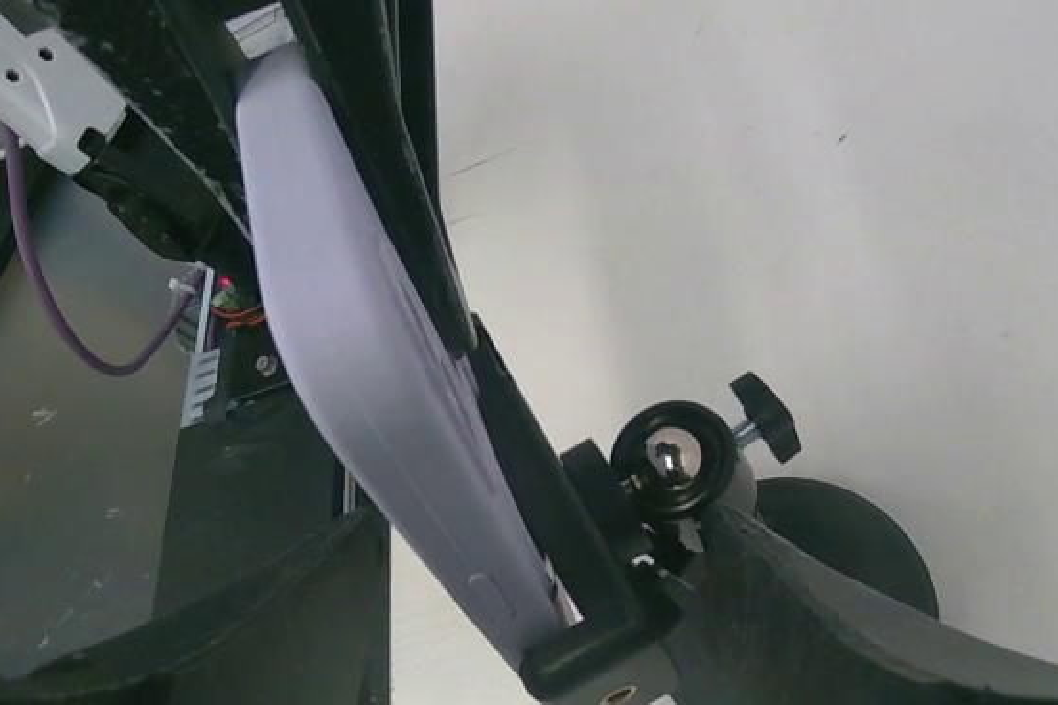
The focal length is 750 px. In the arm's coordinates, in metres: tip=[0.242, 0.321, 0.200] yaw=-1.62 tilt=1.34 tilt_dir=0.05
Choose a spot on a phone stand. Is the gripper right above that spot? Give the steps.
Phone stand: at (604, 652)
Spot straight below the gripper: (543, 527)
Gap right in the picture ≈ 0.014 m
Gap up in the picture ≈ -0.026 m
Picture right, in the arm's axes = (cos(yaw), sin(yaw)) = (cos(-1.62), sin(-1.62)) = (-0.049, -0.999)
Picture up, in the arm's axes = (-sin(yaw), cos(yaw)) = (0.999, -0.049)
Move = gap right × picture right + gap up × picture up = 0.014 × (-0.049, -0.999) + (-0.026) × (0.999, -0.049) = (-0.027, -0.013) m
Target = tip + move = (0.242, 0.321) + (-0.027, -0.013) = (0.215, 0.308) m
Length of the move = √((-0.027)² + (-0.013)²) = 0.030 m
Lined up (within 0.02 m)? 0.030 ≥ 0.02, so no
